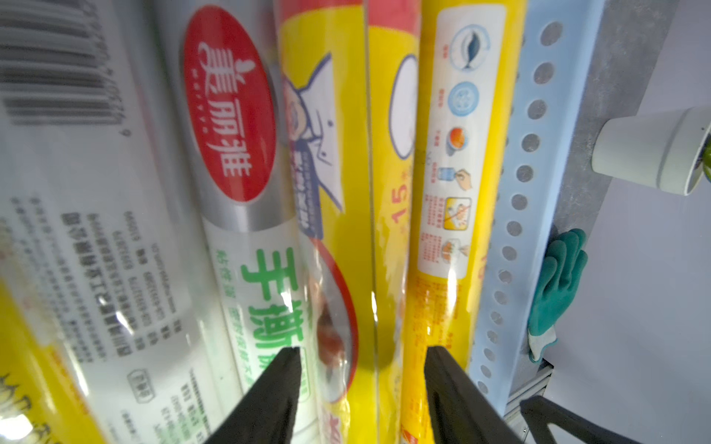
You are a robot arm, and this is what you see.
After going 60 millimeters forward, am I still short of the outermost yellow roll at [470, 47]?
no
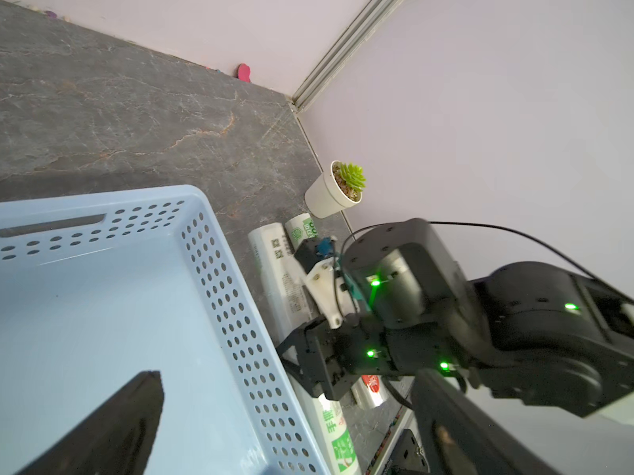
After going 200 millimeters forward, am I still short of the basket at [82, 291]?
no
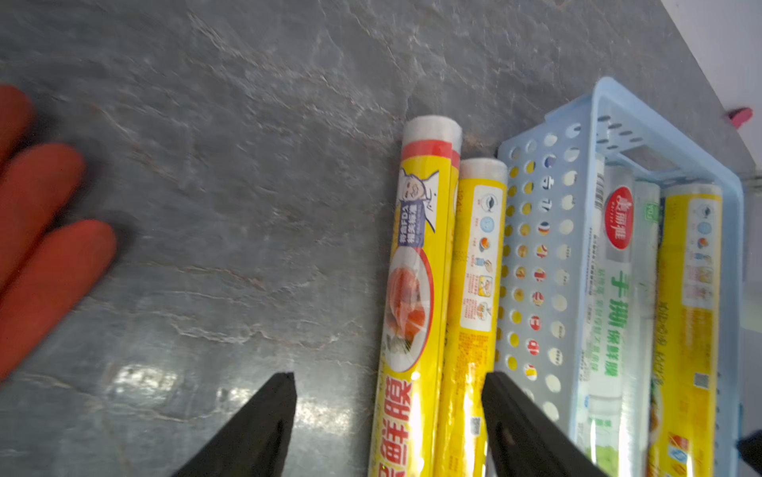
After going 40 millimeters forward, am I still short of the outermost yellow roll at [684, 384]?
yes
